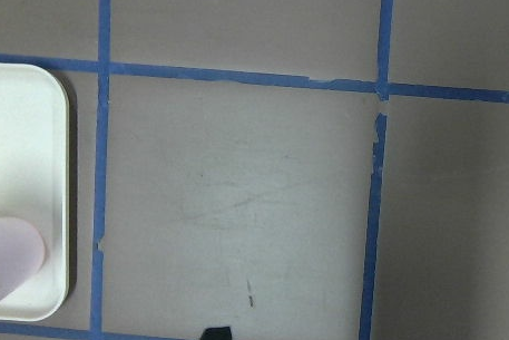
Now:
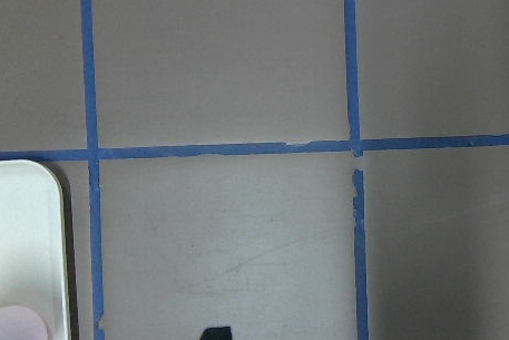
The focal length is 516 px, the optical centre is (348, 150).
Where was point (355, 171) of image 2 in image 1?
[379, 115]
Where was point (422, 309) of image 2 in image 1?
[432, 264]
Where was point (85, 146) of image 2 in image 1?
[95, 58]
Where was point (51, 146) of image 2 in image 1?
[59, 54]
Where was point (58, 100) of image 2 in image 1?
[71, 7]
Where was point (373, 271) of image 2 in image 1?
[386, 221]
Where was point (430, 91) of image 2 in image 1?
[468, 39]
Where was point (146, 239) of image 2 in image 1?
[153, 163]
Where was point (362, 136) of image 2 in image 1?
[390, 79]
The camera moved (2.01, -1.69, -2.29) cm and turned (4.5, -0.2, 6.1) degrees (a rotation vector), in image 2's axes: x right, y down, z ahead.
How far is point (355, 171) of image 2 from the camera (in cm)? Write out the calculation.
In image 1: (379, 115)
Lens distortion: small
With the camera's turn undone = (379, 115) rotated by (-4.5, 0.2, -6.1) degrees = (379, 152)
Disparity in x = 379 − 355 = 24 px
Pixels from centre = 379 − 348 = 31 px
Depth = (focal length × move right − pixels from centre × move ahead) ÷ disparity = (516 × 2.01 − 31 × (-2.29)) ÷ 24 = (1037.16 − (-70.99)) ÷ 24 = 1108.15 ÷ 24 = 46.2 cm
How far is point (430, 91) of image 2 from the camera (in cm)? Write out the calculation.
In image 1: (468, 39)
Lens distortion: small
With the camera's turn undone = (468, 39) rotated by (-4.5, 0.2, -6.1) degrees = (458, 69)
Disparity in x = 458 − 430 = 28 px
Pixels from centre = 458 − 348 = 110 px
Depth = (focal length × move right − pixels from centre × move ahead) ÷ disparity = (516 × 2.01 − 110 × (-2.29)) ÷ 28 = (1037.16 − (-251.9)) ÷ 28 = 1289.06 ÷ 28 = 46.0 cm
